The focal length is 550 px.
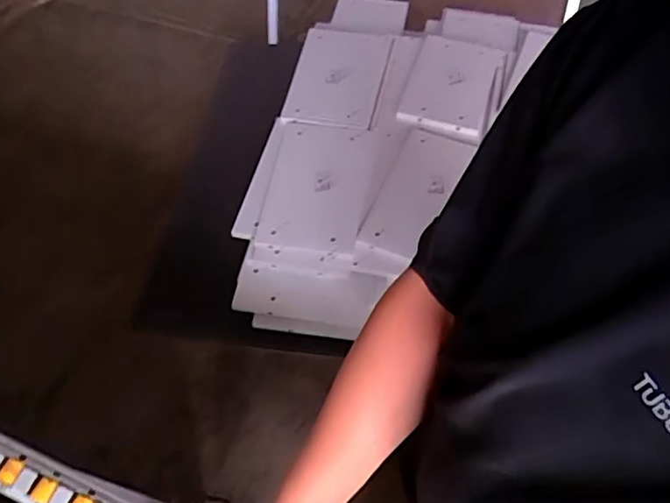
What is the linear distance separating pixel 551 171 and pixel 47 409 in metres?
2.16

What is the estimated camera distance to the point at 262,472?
76.33 inches

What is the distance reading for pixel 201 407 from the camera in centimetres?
187.3

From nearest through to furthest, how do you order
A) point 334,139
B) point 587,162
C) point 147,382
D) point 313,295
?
point 587,162, point 313,295, point 334,139, point 147,382

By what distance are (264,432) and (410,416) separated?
1.54 metres

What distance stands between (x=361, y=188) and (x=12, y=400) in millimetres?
1589

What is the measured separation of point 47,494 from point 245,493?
1.42 metres

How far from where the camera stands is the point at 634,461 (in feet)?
0.75

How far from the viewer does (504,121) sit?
1.112 ft

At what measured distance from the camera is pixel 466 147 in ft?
4.36

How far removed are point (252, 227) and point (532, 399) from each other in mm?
1047

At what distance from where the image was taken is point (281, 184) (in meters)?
1.30

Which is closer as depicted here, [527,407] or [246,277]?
[527,407]

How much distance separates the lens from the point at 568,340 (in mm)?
247

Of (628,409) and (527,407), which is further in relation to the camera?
(527,407)

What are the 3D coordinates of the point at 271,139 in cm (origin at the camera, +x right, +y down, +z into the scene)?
(-16.0, -28.4, 140.7)

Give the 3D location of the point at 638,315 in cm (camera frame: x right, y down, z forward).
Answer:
(12.1, 2.5, 21.9)

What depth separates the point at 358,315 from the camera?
1227 millimetres

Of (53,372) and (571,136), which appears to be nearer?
(571,136)

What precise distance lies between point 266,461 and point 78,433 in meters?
0.73

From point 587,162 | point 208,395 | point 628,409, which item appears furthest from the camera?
point 208,395

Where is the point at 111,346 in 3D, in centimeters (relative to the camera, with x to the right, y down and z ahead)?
(-83.1, 35.3, 206.8)

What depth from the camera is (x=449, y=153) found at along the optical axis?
1316 millimetres
